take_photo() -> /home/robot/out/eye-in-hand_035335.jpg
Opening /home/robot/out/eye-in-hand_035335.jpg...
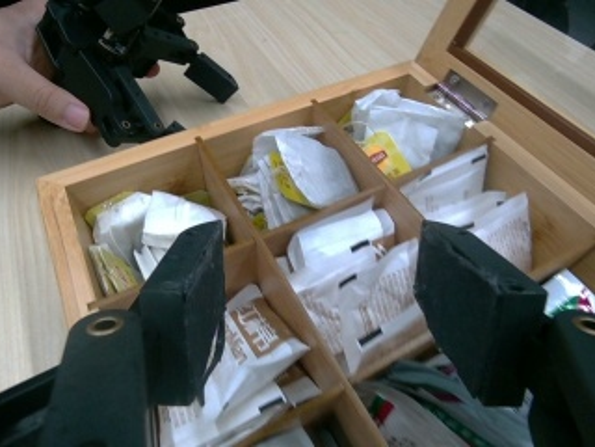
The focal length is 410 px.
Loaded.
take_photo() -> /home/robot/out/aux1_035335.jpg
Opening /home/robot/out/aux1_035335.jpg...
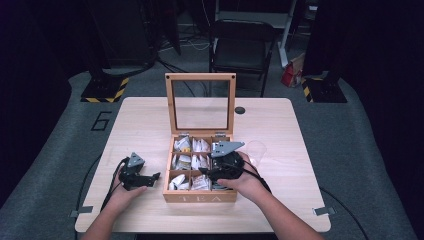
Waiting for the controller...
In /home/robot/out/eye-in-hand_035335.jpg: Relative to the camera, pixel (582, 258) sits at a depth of nineteen centimetres.
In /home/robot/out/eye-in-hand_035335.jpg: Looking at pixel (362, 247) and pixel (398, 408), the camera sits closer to pixel (398, 408).
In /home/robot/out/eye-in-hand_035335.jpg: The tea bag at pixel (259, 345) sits sixteen centimetres from the camera.
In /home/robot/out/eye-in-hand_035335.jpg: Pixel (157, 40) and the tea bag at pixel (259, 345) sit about twenty-three centimetres from each other.
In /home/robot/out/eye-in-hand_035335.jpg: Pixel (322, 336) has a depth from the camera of sixteen centimetres.
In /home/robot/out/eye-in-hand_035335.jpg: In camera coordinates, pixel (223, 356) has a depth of sixteen centimetres.
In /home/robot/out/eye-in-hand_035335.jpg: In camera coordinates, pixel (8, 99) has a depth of twenty-four centimetres.
